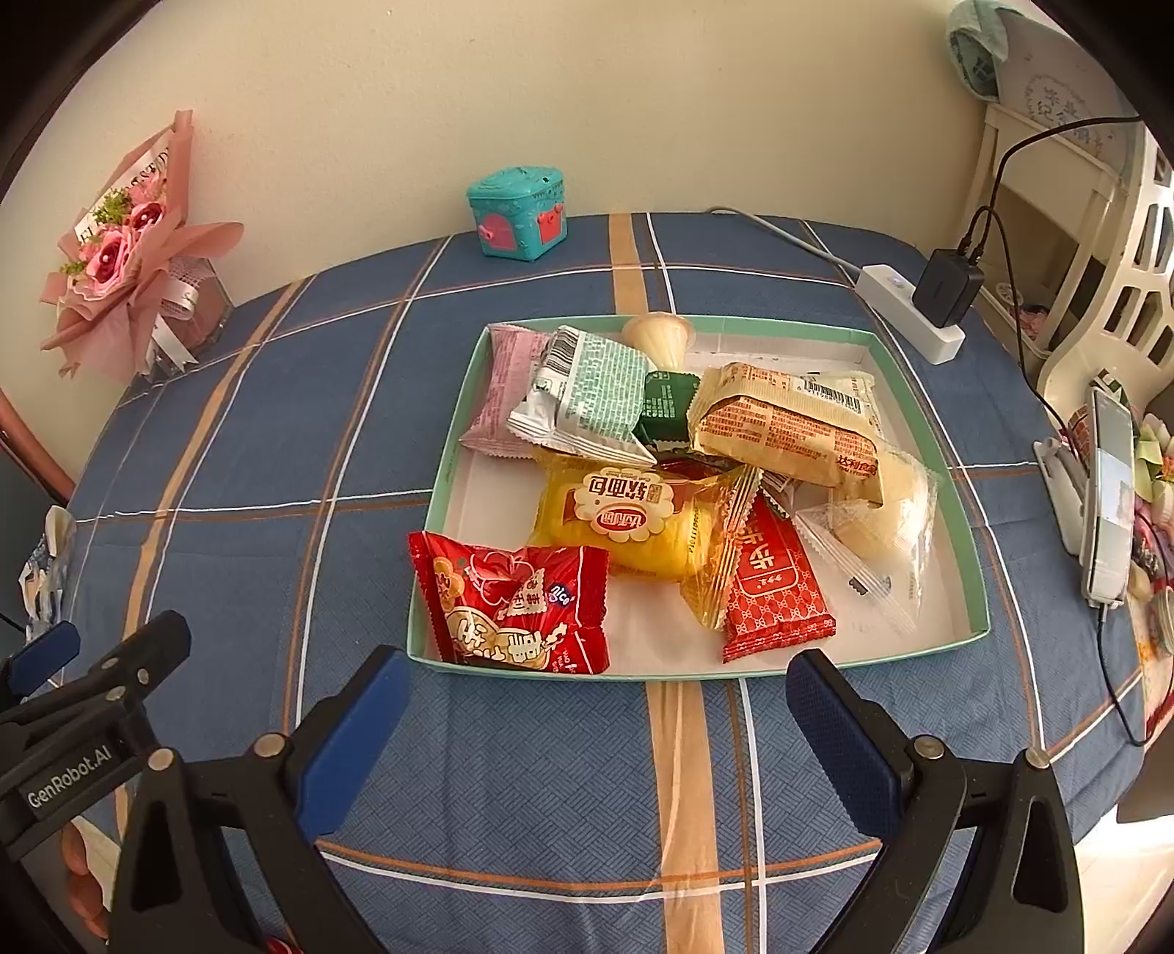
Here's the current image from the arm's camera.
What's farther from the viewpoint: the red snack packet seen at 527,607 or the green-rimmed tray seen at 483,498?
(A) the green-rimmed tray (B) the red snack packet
A
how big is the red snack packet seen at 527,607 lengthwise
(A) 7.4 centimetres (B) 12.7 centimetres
A
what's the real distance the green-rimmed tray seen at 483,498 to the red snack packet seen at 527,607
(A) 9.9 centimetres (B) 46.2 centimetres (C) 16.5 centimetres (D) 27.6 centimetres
A
